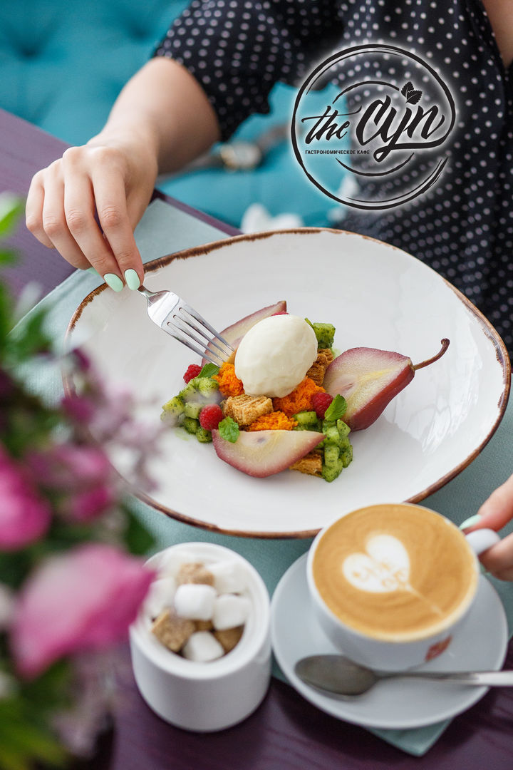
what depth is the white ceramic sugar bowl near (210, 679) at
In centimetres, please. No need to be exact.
about 54 cm

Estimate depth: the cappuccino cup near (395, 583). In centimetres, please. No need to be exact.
about 56 cm

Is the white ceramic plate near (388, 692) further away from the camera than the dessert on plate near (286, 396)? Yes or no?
no

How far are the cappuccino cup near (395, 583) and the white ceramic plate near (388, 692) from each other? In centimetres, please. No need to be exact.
about 7 cm

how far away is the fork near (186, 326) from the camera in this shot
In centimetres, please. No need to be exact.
about 78 cm

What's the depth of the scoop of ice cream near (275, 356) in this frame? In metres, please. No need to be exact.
about 0.75 m

